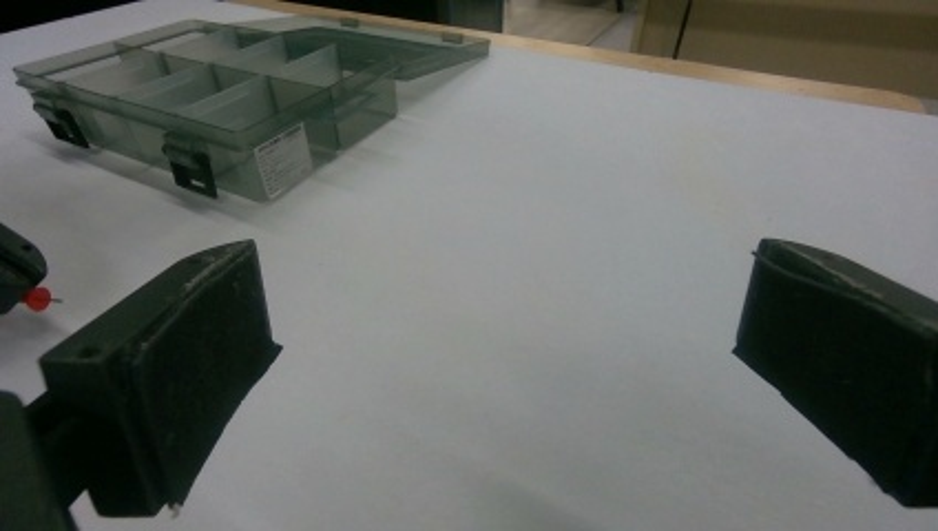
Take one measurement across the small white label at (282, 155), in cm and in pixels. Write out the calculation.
True span: about 2.7 cm
Edge pixels: (273, 137), (296, 180)
Span in the image = sqrt((296 - 273)^2 + (180 - 137)^2) = 49 px
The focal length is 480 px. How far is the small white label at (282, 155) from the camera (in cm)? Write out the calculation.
Distance from the camera = focal length * true span / span in the image = 480 * 2.7 / 49 = 26.4 cm
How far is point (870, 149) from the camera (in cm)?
28.5
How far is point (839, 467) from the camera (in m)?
0.142
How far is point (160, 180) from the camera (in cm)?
27.4
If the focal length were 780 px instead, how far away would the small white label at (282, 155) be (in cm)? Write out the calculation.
Distance from the camera = focal length * true span / span in the image = 780 * 2.7 / 49 = 43.0 cm
